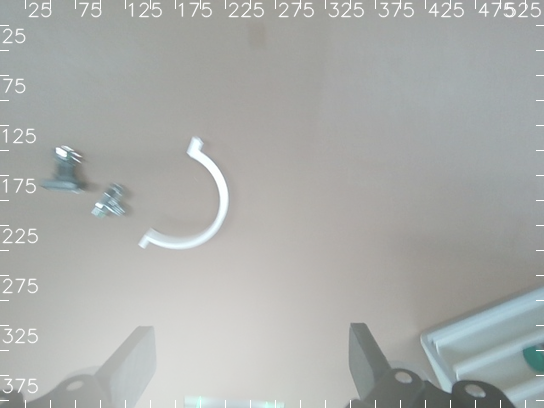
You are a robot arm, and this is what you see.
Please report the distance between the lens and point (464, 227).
That's 53.2cm.
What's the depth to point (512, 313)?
About 54.8cm from the camera.
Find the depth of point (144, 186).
Roughly 51.1cm from the viewpoint.
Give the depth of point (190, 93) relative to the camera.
47.3cm or so.
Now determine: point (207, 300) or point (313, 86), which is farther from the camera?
Point (207, 300), I'd say.
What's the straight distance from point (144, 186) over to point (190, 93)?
Best guess: 15.9cm.
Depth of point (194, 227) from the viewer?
About 53.0cm from the camera.
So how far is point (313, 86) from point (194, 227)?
I get 28.3cm.
